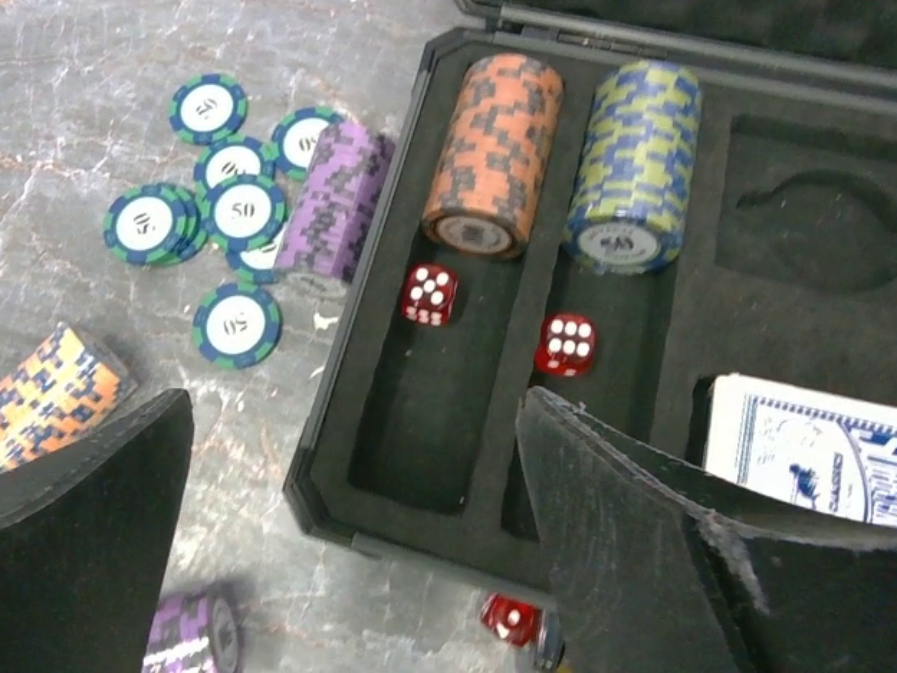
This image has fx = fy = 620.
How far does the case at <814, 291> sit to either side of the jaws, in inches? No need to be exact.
Right: 6 inches

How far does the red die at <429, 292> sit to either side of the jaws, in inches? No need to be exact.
Right: 1 inch

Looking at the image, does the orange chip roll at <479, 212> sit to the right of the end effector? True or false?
True

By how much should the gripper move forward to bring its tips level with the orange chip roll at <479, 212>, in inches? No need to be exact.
3 inches

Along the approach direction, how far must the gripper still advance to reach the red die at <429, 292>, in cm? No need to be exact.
7 centimetres

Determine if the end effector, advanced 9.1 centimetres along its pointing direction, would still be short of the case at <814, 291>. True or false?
False

